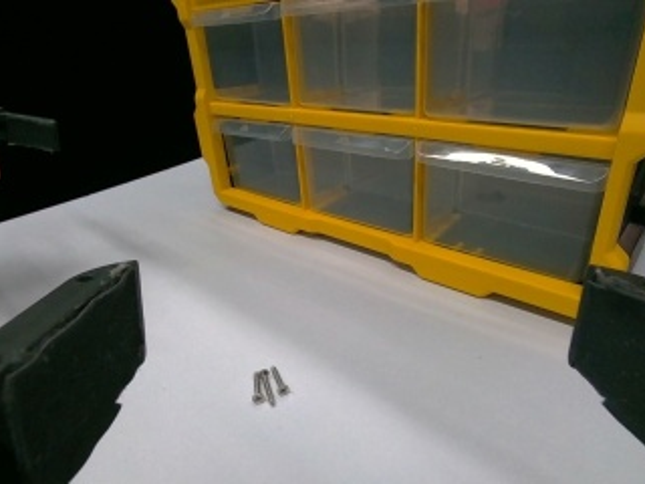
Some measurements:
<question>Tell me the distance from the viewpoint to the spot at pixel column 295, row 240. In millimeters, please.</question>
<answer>about 418 millimeters</answer>
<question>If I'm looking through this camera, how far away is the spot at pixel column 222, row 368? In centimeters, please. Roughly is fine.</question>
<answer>about 27 centimeters</answer>
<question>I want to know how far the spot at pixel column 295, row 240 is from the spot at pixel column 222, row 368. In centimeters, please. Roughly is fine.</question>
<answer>about 17 centimeters</answer>
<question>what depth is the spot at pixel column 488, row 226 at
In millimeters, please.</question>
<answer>about 304 millimeters</answer>
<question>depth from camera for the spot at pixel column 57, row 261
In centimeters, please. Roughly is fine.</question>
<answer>about 43 centimeters</answer>
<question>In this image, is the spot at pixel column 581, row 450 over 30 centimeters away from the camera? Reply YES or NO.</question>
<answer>NO</answer>
